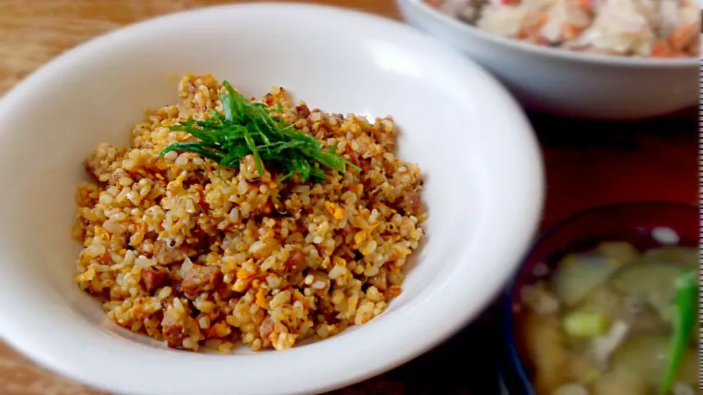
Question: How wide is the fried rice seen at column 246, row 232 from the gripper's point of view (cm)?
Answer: 13.0 cm.

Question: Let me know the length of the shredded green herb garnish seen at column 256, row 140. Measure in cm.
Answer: 7.5 cm.

